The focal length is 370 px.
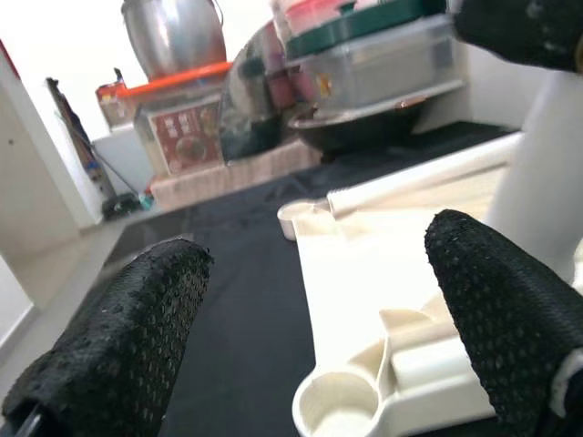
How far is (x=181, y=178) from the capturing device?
1092 millimetres

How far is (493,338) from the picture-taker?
72 mm

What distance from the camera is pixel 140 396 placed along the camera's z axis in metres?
0.063

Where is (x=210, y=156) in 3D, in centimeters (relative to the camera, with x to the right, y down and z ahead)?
(-25.0, -18.8, 111.8)

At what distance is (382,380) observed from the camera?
23.6cm

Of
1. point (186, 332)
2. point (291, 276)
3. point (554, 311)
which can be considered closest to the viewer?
point (554, 311)

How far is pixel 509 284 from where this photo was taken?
0.068 meters

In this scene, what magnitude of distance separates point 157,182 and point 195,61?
1.224ft

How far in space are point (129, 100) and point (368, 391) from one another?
1.051 meters

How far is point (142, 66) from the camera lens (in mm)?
1091

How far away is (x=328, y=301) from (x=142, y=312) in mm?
290

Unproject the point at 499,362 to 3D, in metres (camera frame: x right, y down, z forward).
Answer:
(0.039, 0.028, 0.070)

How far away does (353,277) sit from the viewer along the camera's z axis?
1.238 ft

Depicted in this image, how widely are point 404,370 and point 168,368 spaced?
0.679 ft

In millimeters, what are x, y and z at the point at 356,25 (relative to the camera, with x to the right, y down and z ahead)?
(126, -387, 741)

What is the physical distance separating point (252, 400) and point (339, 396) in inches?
3.31

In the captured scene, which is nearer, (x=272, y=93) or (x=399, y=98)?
(x=399, y=98)

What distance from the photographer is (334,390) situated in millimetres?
243

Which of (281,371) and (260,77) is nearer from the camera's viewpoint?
(281,371)

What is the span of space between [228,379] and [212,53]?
3.350 feet

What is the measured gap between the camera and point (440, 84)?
31.40 inches

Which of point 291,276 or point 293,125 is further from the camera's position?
point 293,125

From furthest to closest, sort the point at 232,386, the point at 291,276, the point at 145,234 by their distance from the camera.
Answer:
the point at 145,234
the point at 291,276
the point at 232,386
